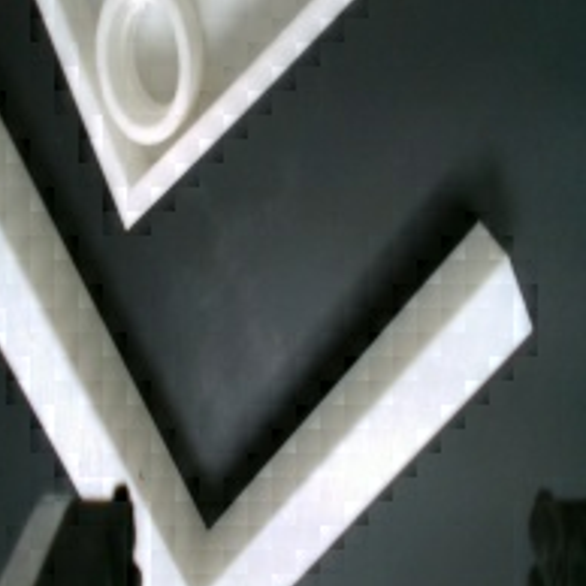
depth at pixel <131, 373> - 21.8 cm.
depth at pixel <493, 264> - 18.1 cm.
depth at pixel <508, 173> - 20.2 cm.
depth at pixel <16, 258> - 18.0 cm.
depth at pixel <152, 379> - 21.8 cm.
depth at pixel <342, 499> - 19.8 cm.
